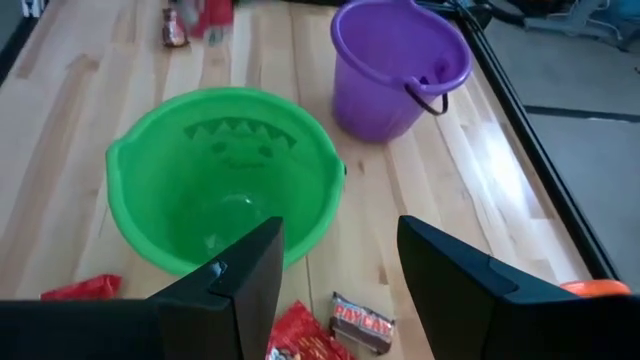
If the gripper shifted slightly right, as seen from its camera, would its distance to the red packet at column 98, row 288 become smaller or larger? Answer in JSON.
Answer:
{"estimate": "larger"}
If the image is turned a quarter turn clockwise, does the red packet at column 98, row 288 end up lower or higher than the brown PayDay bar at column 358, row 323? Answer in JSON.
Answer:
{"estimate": "higher"}
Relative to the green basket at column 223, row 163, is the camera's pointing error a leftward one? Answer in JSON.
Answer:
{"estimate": "no"}
